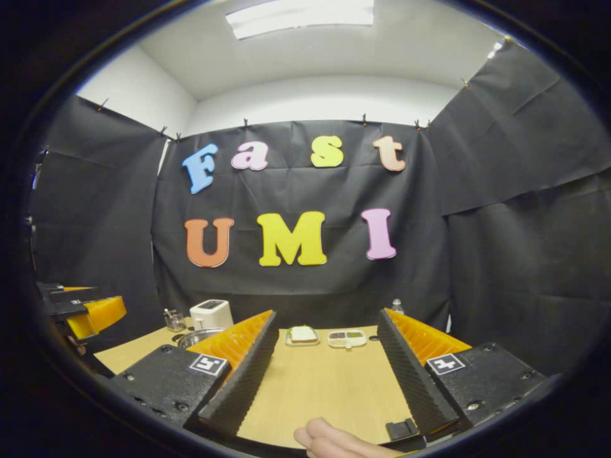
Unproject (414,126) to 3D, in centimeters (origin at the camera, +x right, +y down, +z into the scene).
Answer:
(79.7, -89.5, 120.4)

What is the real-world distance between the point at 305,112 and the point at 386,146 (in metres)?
0.761

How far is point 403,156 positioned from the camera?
115.5 cm

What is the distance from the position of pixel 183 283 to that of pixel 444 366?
4.283 ft

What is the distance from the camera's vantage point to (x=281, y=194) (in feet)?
3.743

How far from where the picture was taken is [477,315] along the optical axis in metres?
0.647

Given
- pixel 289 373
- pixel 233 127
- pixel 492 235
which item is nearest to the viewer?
pixel 289 373

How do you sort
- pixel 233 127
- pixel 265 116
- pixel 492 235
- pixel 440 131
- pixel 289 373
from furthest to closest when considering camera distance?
1. pixel 265 116
2. pixel 233 127
3. pixel 440 131
4. pixel 492 235
5. pixel 289 373

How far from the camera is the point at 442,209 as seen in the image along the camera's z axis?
40.95 inches

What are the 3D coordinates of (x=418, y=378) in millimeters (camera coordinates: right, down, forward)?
(49, 78, 58)

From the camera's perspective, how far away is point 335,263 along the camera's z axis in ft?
3.485

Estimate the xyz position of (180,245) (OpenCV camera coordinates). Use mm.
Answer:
(-773, 111, 1090)

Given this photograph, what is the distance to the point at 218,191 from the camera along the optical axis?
115.5 centimetres

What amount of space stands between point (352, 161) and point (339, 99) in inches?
33.78

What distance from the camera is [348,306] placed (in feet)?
3.338

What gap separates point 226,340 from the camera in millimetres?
102

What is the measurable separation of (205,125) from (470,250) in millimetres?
2252

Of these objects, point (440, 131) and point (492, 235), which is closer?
point (492, 235)

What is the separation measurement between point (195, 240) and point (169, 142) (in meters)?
0.897

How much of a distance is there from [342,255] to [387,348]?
97.0cm

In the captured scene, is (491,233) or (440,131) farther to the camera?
(440,131)

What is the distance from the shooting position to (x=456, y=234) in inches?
35.93
